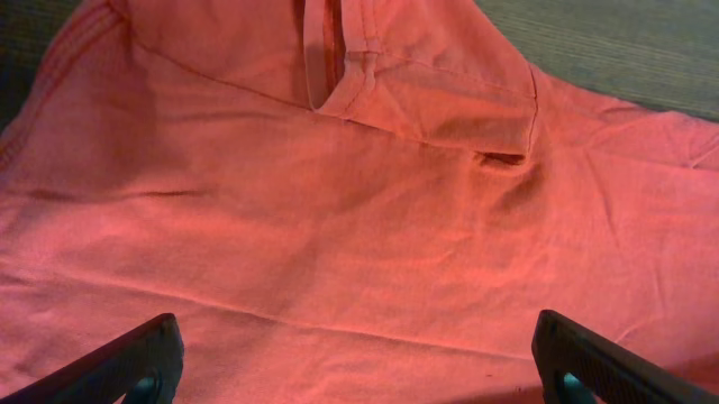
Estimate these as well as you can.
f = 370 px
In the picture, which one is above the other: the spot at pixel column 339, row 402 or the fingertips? the fingertips
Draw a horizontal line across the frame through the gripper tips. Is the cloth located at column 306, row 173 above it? yes
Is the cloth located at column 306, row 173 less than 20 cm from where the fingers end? yes
